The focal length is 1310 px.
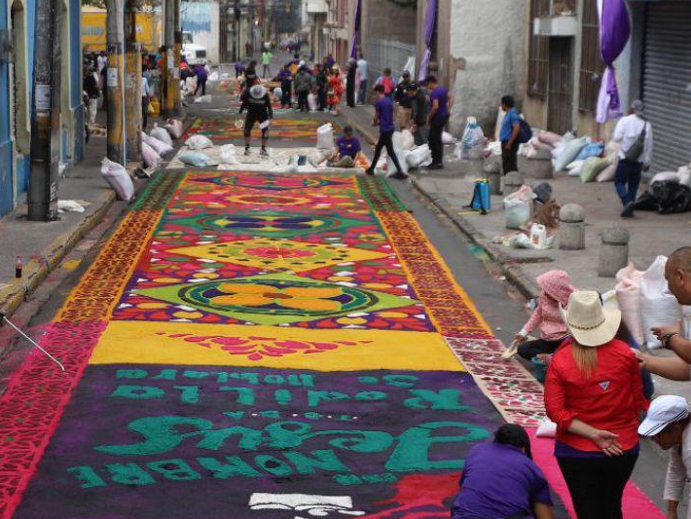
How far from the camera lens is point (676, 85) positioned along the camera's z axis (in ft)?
73.1

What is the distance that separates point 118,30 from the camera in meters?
26.6

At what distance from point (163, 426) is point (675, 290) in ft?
13.7

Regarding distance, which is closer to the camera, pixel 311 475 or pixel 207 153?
pixel 311 475

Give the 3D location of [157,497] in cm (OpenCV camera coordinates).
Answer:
(-112, 141, 775)

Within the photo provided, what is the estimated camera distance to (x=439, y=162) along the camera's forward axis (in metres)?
26.7

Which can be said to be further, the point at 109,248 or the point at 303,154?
the point at 303,154

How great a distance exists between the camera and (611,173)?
938 inches

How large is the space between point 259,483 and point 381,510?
2.72 feet

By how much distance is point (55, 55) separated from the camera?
729 inches

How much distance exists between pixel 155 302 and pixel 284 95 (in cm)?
3316

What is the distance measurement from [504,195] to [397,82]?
75.9ft

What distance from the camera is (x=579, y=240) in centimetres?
1694

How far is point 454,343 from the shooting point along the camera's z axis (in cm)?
1227

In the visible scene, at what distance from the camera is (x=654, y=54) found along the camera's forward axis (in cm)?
2347

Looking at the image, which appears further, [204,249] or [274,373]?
[204,249]

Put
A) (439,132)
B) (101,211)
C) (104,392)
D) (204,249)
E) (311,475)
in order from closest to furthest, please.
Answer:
1. (311,475)
2. (104,392)
3. (204,249)
4. (101,211)
5. (439,132)

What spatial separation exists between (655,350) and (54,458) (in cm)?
557

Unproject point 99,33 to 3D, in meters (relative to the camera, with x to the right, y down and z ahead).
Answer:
(-8.66, -7.97, 45.77)

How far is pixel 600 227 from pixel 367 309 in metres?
6.32

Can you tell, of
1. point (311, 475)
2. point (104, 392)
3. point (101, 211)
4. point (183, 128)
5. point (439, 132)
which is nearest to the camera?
point (311, 475)

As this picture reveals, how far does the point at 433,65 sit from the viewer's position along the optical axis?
37507 millimetres

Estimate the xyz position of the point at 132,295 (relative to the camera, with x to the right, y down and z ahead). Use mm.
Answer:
(-2302, 391, 14115)
